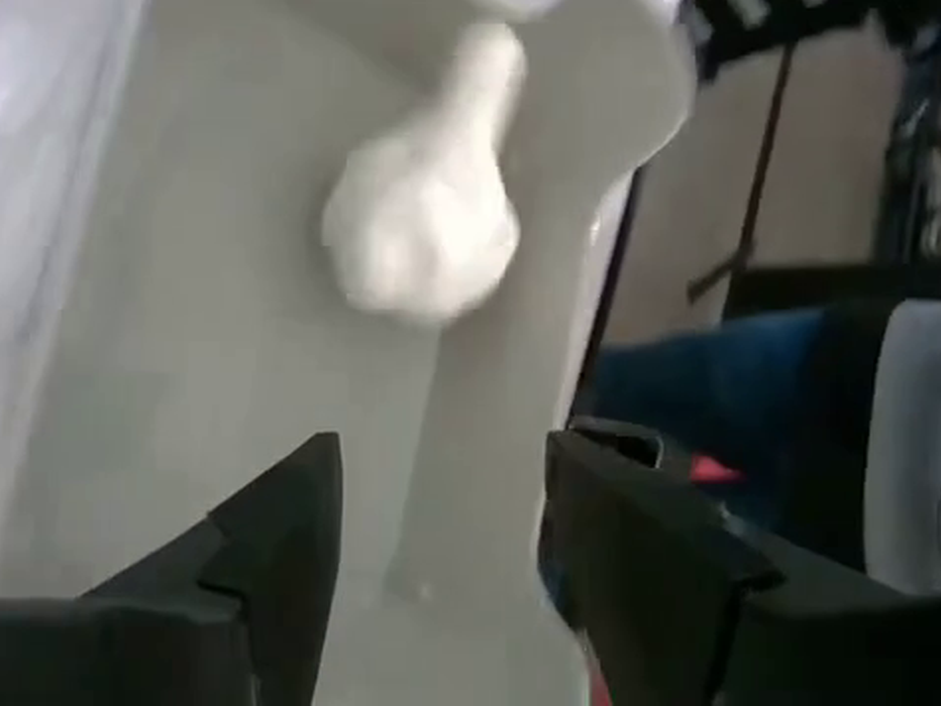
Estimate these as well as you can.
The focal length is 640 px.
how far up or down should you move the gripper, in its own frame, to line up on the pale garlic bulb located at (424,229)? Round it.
3 centimetres up
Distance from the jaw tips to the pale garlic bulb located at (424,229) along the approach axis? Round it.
Approximately 8 centimetres
